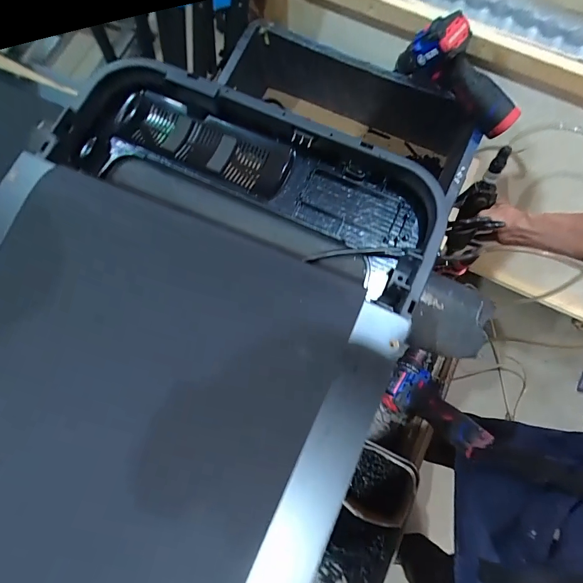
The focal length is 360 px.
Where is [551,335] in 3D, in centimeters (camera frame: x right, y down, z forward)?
(97.2, 16.3, 134.3)

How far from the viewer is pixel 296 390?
41.3cm

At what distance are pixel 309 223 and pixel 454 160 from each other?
52.0 cm

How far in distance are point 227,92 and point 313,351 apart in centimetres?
33.4

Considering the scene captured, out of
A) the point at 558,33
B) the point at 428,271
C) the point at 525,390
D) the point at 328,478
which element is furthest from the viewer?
the point at 525,390

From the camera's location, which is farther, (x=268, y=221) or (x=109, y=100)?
(x=109, y=100)

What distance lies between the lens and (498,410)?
3.989 feet

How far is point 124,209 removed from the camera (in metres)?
0.42

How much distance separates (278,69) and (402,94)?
0.897 ft

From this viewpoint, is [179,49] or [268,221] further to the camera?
[179,49]

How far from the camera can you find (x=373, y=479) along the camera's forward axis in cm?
61.5

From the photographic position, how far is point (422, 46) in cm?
59.0

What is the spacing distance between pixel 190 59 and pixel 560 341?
5.006 feet

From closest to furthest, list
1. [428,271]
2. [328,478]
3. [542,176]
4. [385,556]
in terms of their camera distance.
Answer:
[328,478], [428,271], [385,556], [542,176]

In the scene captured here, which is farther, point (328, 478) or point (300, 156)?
point (300, 156)

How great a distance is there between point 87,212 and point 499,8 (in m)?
1.39

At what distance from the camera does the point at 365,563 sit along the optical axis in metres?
0.59

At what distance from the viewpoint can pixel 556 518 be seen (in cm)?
39.2

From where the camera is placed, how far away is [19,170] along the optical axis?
0.42m

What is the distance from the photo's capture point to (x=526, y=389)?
4.019ft

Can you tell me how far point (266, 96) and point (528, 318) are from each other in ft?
3.92

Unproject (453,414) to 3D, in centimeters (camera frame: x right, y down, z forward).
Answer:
(27.4, 20.9, 60.8)

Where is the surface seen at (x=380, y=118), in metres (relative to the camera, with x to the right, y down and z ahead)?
(0.192, -0.375, 0.779)
